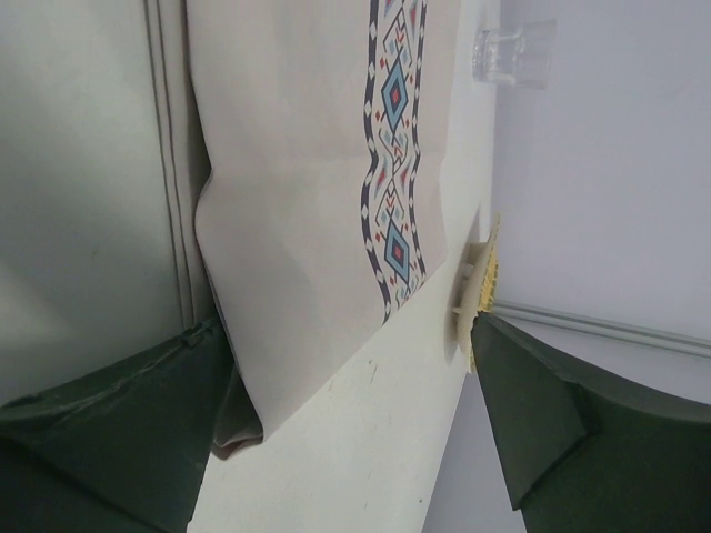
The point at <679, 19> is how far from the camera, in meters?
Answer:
about 0.486 meters
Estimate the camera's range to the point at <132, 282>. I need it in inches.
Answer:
about 4.5 inches
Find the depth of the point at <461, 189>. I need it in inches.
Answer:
about 19.5 inches
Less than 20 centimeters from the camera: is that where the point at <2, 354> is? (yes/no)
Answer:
yes
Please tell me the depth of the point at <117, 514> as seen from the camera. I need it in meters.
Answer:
about 0.079 meters
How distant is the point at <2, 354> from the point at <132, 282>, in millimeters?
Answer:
about 32 millimeters
